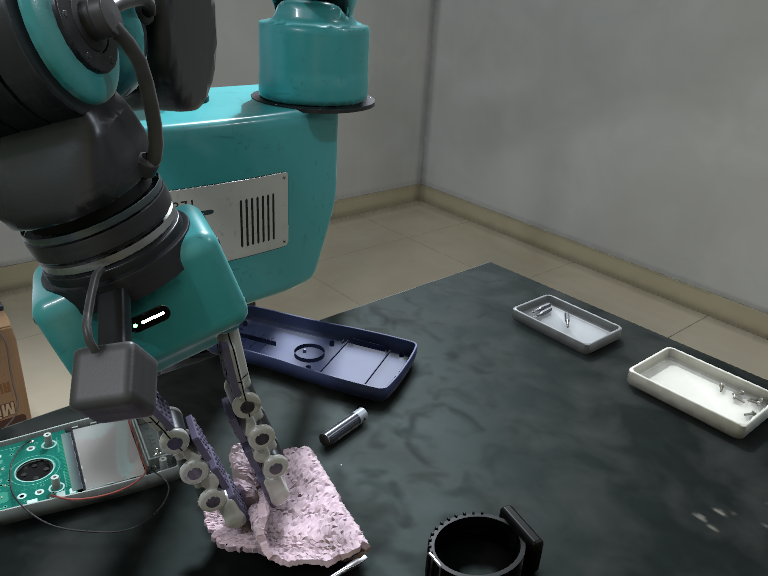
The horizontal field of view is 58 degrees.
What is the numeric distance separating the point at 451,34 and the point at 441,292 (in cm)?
273.1

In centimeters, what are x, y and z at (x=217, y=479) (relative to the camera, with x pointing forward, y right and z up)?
(37.7, -9.1, -10.5)

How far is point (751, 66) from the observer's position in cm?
224.5

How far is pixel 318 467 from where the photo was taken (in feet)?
1.460

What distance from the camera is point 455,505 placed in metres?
0.442

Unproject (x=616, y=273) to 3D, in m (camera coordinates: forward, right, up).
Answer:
(2.806, 0.948, 0.059)

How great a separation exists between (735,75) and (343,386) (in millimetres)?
2260

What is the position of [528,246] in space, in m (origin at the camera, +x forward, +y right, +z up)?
(3.095, 0.650, 0.187)

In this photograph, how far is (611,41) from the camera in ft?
8.506

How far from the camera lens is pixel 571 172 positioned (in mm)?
2864

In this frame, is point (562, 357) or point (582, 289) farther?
point (582, 289)

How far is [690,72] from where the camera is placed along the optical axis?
7.867 ft

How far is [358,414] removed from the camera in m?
0.508

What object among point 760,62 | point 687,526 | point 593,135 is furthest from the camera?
point 593,135

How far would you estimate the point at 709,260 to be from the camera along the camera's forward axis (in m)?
2.506

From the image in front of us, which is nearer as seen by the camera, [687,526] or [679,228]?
[687,526]

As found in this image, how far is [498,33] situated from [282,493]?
290.7 centimetres

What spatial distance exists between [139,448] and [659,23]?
2511 millimetres

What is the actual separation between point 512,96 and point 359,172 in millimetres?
788

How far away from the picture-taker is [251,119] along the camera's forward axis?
32.51 inches

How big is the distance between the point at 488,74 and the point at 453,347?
2677 mm

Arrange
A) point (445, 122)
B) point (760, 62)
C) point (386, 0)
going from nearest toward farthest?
point (760, 62) → point (386, 0) → point (445, 122)

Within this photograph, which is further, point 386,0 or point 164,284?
point 386,0
